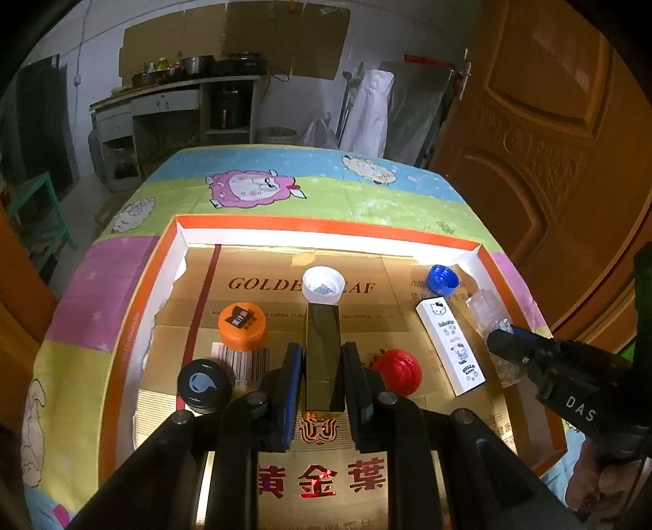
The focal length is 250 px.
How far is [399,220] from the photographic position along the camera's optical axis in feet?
0.934

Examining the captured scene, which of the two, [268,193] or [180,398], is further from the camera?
[268,193]

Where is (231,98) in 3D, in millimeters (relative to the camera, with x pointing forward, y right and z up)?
(1119, -548, 1119)

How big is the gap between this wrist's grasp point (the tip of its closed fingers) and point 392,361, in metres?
0.046

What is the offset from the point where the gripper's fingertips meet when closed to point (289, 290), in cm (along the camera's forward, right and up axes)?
(5.4, -2.5, 3.0)

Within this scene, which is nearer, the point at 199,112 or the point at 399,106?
the point at 199,112

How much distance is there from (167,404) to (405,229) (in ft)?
0.738

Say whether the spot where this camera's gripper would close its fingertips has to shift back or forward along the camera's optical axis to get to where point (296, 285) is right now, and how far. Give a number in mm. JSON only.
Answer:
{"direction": "forward", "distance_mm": 58}

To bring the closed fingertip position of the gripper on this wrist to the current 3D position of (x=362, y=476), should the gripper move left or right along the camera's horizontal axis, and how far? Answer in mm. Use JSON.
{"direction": "right", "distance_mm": 22}

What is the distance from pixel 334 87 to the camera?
1.464 metres

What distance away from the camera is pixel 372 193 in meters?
0.321

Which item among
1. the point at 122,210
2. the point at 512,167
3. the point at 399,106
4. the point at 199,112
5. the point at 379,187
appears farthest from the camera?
the point at 399,106

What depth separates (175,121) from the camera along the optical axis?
1156mm

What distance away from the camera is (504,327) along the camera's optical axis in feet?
0.509

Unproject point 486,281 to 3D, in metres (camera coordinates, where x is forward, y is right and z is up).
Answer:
(0.217, 0.167, 0.004)

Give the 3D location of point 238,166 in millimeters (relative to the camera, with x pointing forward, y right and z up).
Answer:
(324, -124, 174)

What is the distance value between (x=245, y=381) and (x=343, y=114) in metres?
1.959

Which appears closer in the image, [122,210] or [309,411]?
[309,411]

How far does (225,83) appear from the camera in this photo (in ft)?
3.404

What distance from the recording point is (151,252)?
0.627 ft

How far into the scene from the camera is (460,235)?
298 mm

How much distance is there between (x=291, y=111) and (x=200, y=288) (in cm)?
190.6

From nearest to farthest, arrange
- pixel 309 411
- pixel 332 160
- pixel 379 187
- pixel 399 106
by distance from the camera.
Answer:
1. pixel 309 411
2. pixel 379 187
3. pixel 332 160
4. pixel 399 106

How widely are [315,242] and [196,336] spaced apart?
0.124 meters

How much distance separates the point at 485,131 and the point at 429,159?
0.394 m

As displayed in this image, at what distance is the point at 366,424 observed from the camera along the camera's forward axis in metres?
0.067

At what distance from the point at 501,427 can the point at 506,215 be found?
0.631 meters
